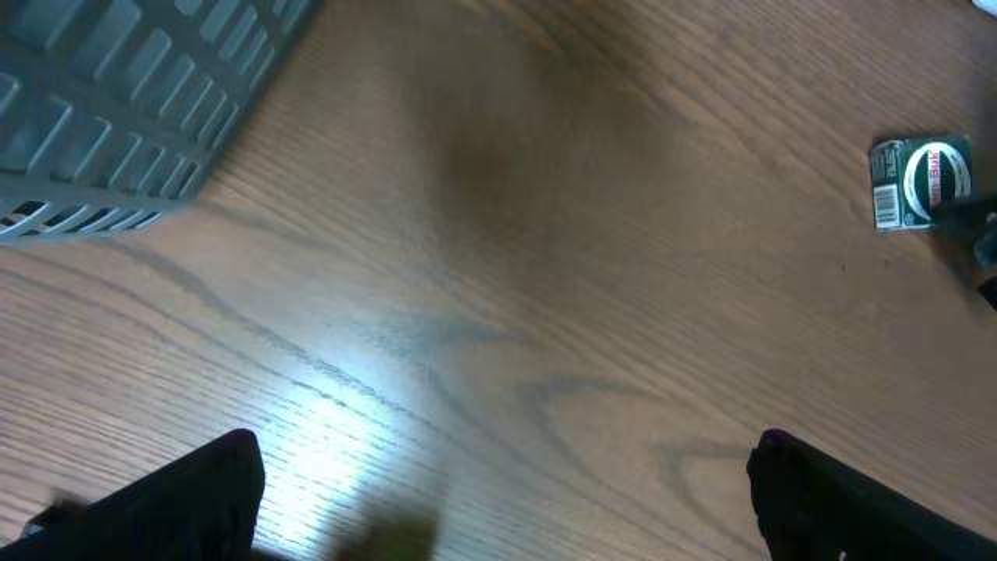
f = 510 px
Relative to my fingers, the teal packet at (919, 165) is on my right.
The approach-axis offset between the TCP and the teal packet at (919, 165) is 11.3 in.
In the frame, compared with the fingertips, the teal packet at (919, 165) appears higher.
